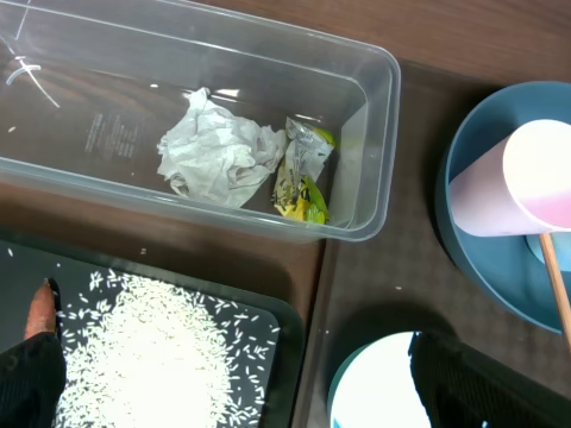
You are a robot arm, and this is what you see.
Which way should the pink cup be pushed to move it toward the middle of the photo, right or left?
A: left
B: right
A

Between saying the pink cup is on the photo's right and saying it is on the photo's left, which is the mistake, the second or the first?
A: the first
B: the second
B

